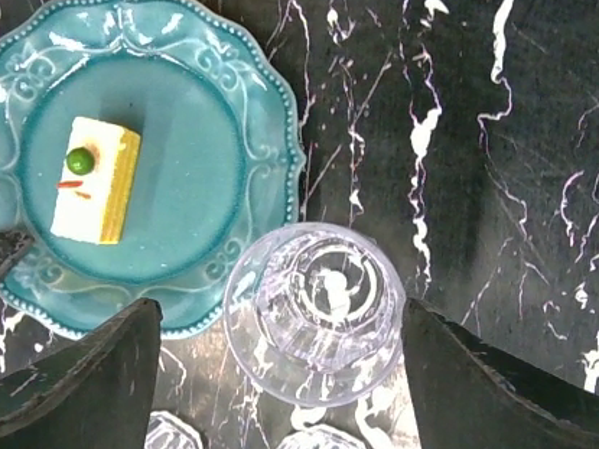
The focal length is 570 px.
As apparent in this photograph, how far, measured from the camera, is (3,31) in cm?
36.9

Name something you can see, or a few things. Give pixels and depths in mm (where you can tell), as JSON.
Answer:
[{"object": "plate", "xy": [198, 178], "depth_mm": 339}, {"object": "clear glass", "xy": [321, 308]}]

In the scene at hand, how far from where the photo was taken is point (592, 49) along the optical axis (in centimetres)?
30.1

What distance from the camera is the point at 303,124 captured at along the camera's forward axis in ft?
1.10

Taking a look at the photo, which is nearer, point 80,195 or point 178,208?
point 80,195

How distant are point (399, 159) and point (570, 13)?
117mm

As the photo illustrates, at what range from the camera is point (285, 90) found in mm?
317

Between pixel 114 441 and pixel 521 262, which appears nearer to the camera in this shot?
pixel 114 441

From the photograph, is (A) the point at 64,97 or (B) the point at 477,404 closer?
(B) the point at 477,404

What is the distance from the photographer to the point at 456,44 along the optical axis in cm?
31.5

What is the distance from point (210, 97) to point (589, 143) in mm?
212

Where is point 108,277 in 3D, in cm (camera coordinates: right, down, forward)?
(-11.4, 3.2, 33.6)

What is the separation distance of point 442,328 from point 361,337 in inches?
8.03

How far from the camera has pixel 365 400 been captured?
13.34 inches

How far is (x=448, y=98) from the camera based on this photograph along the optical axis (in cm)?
31.8

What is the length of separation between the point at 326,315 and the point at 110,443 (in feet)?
0.74

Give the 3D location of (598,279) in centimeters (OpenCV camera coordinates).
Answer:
(16.3, 3.0, 30.8)

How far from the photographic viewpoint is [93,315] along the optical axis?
32.6 cm
